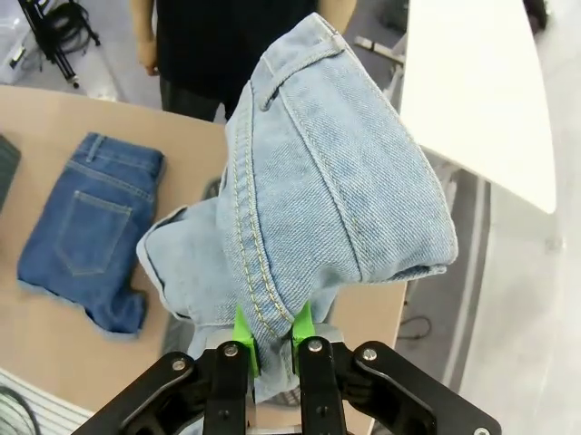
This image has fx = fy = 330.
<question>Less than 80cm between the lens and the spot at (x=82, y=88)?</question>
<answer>Nope</answer>
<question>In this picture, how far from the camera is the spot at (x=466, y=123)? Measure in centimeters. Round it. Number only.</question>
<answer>73</answer>
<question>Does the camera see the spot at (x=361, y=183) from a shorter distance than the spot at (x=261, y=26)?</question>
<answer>Yep</answer>
